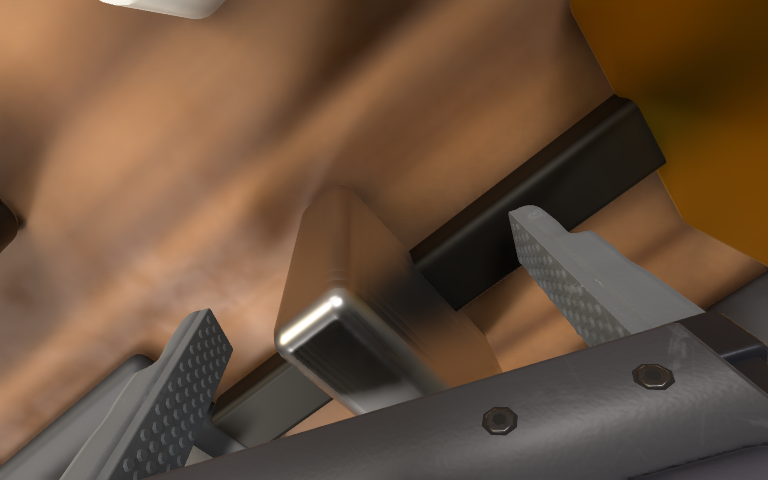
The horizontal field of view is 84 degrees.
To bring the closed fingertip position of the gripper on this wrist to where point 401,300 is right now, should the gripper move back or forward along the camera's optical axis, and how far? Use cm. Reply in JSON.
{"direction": "back", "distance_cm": 2.9}

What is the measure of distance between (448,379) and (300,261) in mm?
53

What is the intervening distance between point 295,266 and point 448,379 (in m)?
0.053

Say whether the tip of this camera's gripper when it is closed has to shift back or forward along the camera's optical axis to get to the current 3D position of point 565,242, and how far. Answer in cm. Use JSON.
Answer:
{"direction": "back", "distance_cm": 3.9}

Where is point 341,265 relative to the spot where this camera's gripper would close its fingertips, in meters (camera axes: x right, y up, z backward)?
(-0.004, 0.009, 0.047)

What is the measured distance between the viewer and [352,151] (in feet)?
0.561

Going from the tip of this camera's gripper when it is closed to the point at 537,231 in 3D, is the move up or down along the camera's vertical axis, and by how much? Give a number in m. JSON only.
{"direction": "up", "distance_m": 0.018}

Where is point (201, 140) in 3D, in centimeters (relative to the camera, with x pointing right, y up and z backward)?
(-7.0, 3.8, -16.4)

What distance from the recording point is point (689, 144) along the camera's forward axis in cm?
14.3

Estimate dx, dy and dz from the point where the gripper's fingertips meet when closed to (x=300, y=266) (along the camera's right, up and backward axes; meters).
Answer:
(-0.017, 0.008, 0.033)

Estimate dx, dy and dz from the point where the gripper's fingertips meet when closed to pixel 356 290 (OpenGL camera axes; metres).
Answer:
(0.001, 0.004, 0.055)

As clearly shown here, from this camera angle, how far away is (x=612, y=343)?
6.3 centimetres

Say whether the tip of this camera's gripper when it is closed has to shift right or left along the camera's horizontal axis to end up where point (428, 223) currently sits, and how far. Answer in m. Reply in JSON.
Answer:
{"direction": "right", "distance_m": 0.026}

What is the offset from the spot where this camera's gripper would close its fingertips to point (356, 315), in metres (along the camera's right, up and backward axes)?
(0.001, -0.001, 0.058)

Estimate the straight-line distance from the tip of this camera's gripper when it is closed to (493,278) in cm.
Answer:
5.8

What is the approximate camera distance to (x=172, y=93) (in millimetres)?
157

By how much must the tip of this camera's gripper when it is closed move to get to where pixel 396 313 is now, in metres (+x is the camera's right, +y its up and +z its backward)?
(0.010, -0.004, 0.042)

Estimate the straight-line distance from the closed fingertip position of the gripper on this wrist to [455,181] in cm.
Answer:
6.0

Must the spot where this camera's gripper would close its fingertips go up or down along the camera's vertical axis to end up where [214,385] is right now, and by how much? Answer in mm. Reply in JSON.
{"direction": "down", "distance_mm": 32}

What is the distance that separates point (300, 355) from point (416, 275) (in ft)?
0.247
